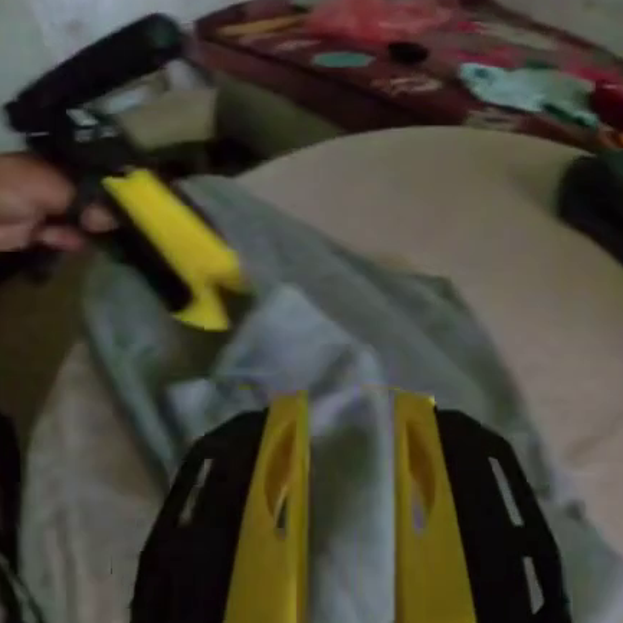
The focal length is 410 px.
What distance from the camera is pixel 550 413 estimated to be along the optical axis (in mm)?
331

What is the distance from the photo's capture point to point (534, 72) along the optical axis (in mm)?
1201

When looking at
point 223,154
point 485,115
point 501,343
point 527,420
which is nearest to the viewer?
point 527,420

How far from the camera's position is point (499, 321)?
40.4cm

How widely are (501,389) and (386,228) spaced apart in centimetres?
27.2

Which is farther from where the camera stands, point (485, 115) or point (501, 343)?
point (485, 115)

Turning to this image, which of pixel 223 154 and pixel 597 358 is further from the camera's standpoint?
pixel 223 154

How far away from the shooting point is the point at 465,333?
33.9cm

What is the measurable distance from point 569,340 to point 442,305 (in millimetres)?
161

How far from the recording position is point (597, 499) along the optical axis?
0.27 metres

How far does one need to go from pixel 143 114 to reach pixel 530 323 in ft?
6.37

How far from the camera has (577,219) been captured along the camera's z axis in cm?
49.3

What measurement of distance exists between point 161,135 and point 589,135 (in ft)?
5.02

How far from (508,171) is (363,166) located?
0.749 feet

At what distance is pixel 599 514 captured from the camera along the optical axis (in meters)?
0.26

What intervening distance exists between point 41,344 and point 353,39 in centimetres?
173.4

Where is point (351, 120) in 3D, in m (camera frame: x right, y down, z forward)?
(0.112, -0.591, 1.197)

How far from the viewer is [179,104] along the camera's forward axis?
5.772 feet

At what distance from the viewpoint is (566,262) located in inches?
18.00

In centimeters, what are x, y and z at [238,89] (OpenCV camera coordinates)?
(-33.1, -98.8, 169.4)

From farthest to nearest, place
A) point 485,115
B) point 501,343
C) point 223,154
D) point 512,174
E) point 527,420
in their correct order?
point 223,154, point 485,115, point 512,174, point 501,343, point 527,420

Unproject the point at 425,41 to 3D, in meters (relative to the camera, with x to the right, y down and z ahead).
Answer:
(0.424, -1.126, 1.458)
